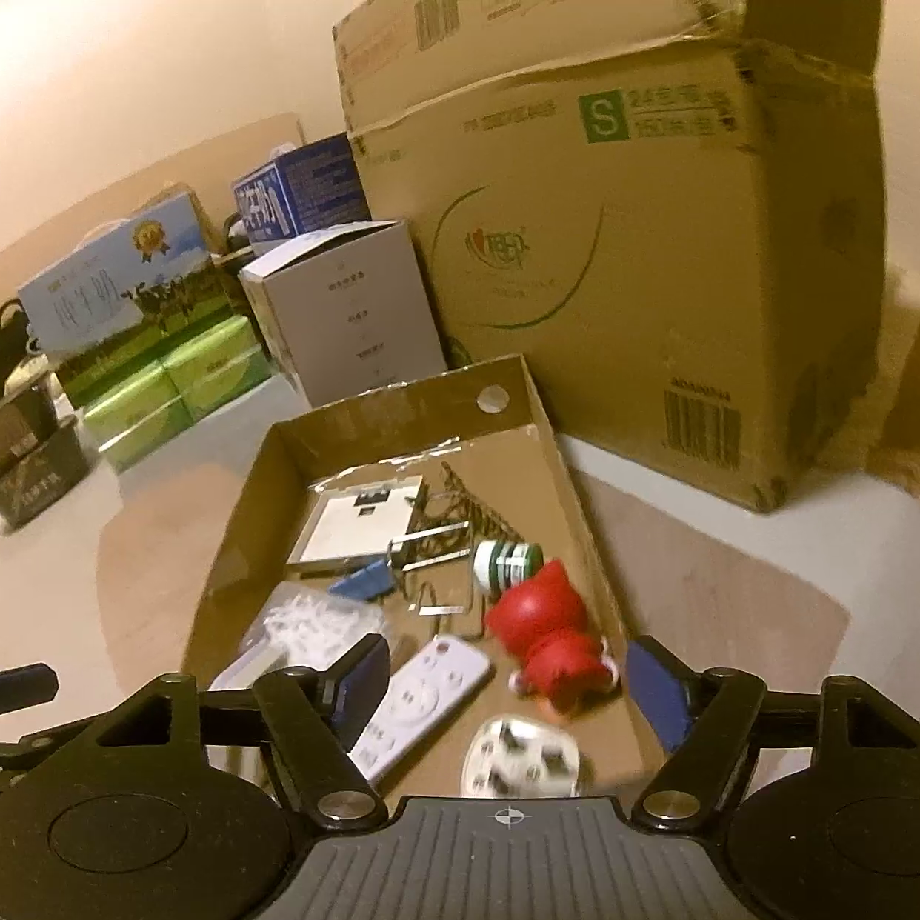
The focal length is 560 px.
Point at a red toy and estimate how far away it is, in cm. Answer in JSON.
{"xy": [540, 616], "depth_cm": 25.6}
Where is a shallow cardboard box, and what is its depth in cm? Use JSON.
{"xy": [507, 459], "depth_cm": 41.8}
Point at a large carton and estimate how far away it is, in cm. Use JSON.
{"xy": [655, 215], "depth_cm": 25.1}
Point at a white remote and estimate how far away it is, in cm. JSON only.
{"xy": [433, 684], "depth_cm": 26.8}
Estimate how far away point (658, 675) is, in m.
0.108
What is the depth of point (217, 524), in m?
0.448
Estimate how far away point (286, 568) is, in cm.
36.6
